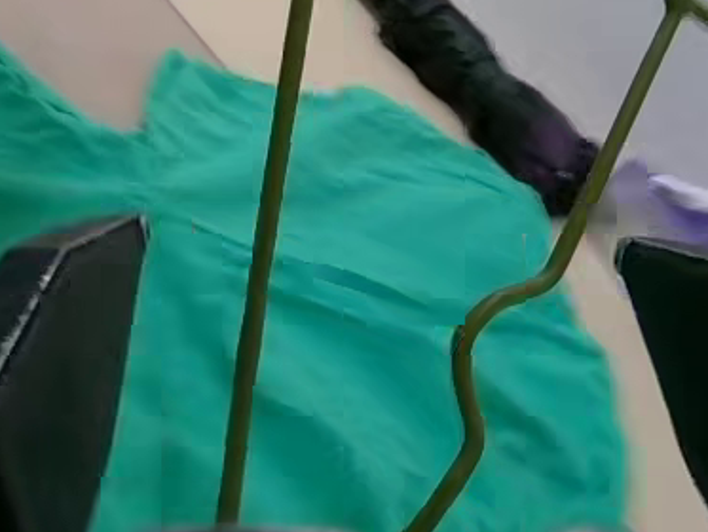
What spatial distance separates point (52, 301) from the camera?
0.227ft

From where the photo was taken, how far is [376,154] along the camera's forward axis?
45.3 cm

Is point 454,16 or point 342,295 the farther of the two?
point 454,16

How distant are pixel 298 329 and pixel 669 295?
214 mm

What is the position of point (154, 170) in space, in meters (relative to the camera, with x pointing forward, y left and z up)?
(0.330, 0.088, 0.043)

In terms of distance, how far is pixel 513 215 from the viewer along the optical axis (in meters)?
0.473

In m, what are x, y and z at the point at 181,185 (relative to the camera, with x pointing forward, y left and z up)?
(0.332, 0.077, 0.036)

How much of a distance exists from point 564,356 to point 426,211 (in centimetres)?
10.8

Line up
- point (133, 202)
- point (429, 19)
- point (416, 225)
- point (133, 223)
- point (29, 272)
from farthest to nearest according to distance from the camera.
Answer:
point (429, 19)
point (416, 225)
point (133, 202)
point (133, 223)
point (29, 272)

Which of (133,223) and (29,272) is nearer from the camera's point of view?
(29,272)

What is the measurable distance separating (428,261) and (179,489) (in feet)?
0.673

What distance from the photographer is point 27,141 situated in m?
0.300

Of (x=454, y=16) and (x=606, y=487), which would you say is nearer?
(x=606, y=487)

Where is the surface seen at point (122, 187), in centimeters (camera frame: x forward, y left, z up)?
(30.7, 9.6, 3.3)

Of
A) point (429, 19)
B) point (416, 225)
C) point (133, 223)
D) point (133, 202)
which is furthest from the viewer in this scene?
point (429, 19)

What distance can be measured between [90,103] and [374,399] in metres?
0.193

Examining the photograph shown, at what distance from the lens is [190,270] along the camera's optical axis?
298mm

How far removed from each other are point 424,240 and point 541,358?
0.282ft

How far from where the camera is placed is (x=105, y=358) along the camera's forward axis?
8.4cm

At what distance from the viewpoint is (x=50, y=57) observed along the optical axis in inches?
13.92

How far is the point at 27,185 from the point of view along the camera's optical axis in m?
0.274

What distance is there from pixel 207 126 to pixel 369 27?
310 mm

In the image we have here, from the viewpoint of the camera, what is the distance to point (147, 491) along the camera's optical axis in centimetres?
21.8
